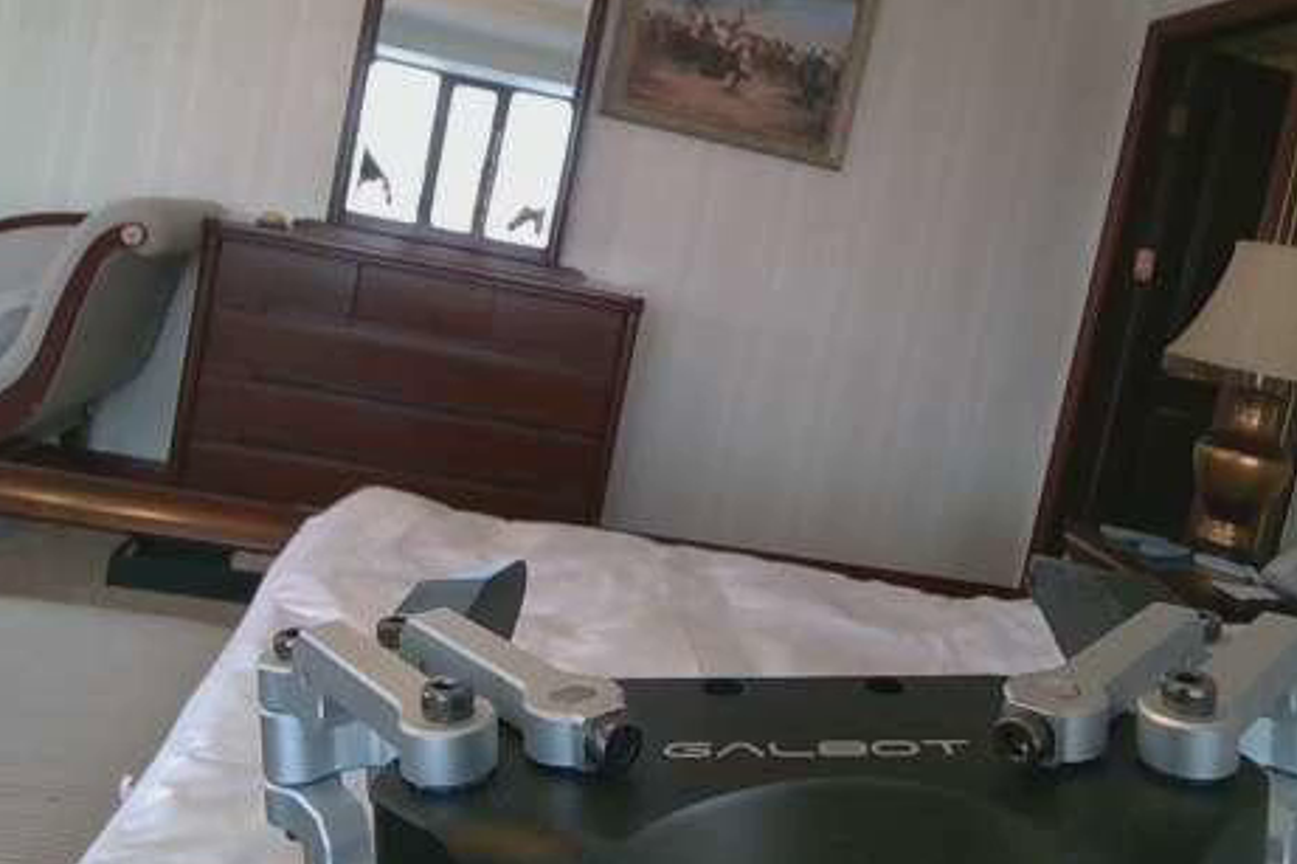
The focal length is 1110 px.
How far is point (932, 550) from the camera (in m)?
3.853
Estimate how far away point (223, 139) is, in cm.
328.8
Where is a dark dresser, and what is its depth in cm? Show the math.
Location: (445, 375)
Edge pixels: (190, 347), (618, 415)
Size in pixels = √((618 − 190)² + (415 − 347)²) = 433 px
Physical size ≈ 114.0 cm
Depth = focal length × physical size ÷ size in pixels = 1110 × 114.0 ÷ 433 = 292.2 cm
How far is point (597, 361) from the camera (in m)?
3.088
